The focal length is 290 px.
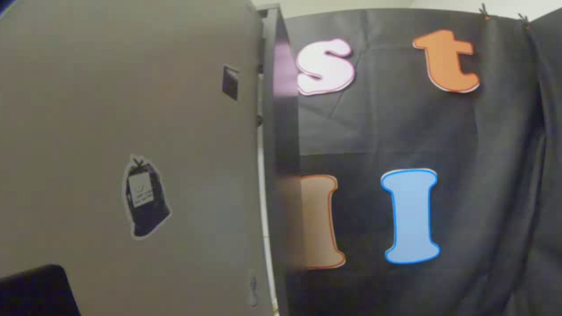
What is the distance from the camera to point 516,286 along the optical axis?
1.971 ft

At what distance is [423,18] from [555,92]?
51.7 centimetres

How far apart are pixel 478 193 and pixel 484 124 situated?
24.2 cm

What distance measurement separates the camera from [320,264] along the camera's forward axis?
0.799 meters

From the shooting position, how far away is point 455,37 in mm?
773

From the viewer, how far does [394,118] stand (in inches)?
31.65

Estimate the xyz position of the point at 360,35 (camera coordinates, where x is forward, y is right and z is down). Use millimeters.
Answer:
(880, 228, -485)

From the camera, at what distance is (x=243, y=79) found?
375mm

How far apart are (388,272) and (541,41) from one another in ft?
3.374

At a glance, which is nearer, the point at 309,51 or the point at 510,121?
the point at 510,121

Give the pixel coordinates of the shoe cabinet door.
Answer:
(95, 185)

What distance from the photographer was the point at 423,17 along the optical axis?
824 mm

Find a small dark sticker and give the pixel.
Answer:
[146,197]

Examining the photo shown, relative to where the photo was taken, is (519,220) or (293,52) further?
(293,52)

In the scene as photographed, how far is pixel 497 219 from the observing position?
637mm

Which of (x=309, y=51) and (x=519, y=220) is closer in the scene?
(x=519, y=220)

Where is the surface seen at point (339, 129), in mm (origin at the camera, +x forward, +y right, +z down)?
(844, 167, -100)

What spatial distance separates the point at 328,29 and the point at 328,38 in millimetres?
49

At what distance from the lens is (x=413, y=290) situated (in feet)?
2.367
